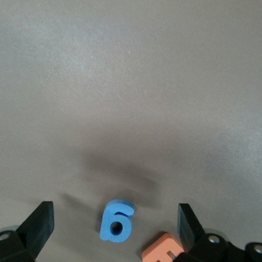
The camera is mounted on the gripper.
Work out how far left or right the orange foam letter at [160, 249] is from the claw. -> 35 millimeters right
